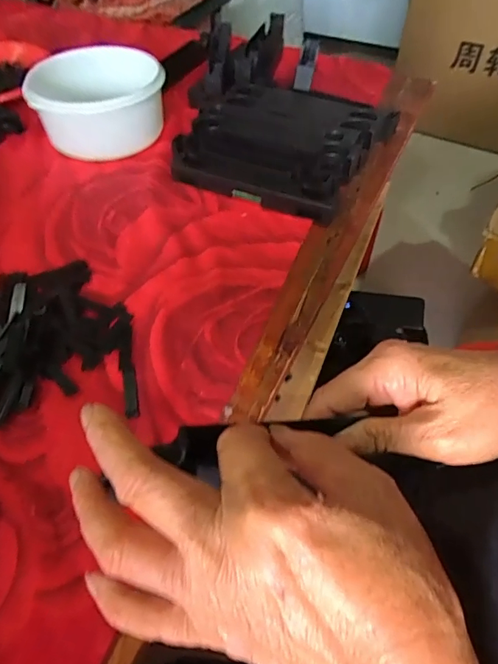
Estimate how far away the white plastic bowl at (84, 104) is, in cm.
56.5
